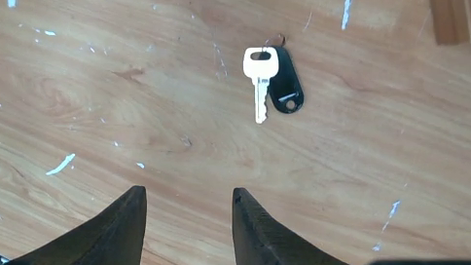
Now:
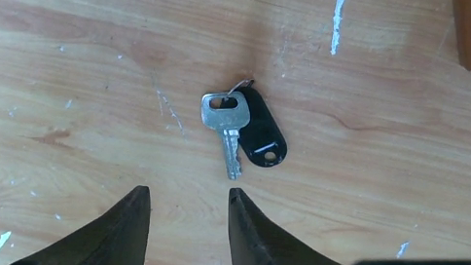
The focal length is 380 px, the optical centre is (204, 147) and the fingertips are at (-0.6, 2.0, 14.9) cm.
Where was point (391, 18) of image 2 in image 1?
[386, 6]
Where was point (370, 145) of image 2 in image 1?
[368, 105]
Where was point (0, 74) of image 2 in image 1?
[106, 21]
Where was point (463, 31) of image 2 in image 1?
[436, 18]
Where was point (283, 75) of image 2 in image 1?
[306, 41]
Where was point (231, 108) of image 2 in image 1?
[265, 60]
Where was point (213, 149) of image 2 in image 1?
[248, 95]
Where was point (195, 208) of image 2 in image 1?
[225, 147]
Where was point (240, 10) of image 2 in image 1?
out of view
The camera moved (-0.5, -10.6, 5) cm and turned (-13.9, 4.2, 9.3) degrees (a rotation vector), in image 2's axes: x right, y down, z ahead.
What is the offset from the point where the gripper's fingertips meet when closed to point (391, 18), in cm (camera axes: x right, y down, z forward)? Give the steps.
Match in image 1: (386, 6)
Lens distortion: small
With the camera's turn undone = (386, 6) rotated by (13.9, -4.2, -9.3) degrees = (340, -135)
Shift in y = -135 - 18 = -153 px
Pixels from centre = -135 - 147 = -282 px
Depth = (focal length * move down - pixels from centre * move ahead) / shift = (380 * (-10.6) - (-282) * 5) / (-153) = (-4028 - (-1410)) / (-153) = -2618 / (-153) = 17.1 cm
Right of the camera = (x - centre x) * depth / focal length = (391 - 204) * 17.1 / 380 = 8.4 cm
Down from the camera = (y - centre y) * depth / focal length = (18 - 147) * 17.1 / 380 = -5.8 cm
From the fingertips = (right, down, depth) - fingertips = (8.4, -5.8, 17.1) - (-0.6, 2.0, 14.9) = (9.0, -7.8, 2.2) cm
Is that point where the fingertips would close? no
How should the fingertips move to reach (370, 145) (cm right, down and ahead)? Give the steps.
Match in image 1: (368, 105)
Lens distortion: small
With the camera's turn undone = (368, 105) rotated by (13.9, -4.2, -9.3) degrees = (329, -15)
Shift in y = -15 - 145 = -160 px
Pixels from centre = -15 - 147 = -162 px
Depth = (focal length * move down - pixels from centre * move ahead) / shift = (380 * (-10.6) - (-162) * 5) / (-160) = (-4028 - (-810)) / (-160) = -3218 / (-160) = 20.1 cm
Right of the camera = (x - centre x) * depth / focal length = (370 - 204) * 20.1 / 380 = 8.8 cm
Down from the camera = (y - centre y) * depth / focal length = (145 - 147) * 20.1 / 380 = -0.1 cm
From the fingertips = (right, down, depth) - fingertips = (8.8, -0.1, 20.1) - (-0.6, 2.0, 14.9) = (9.4, -2.1, 5.2) cm
Is that point where the fingertips would close? no
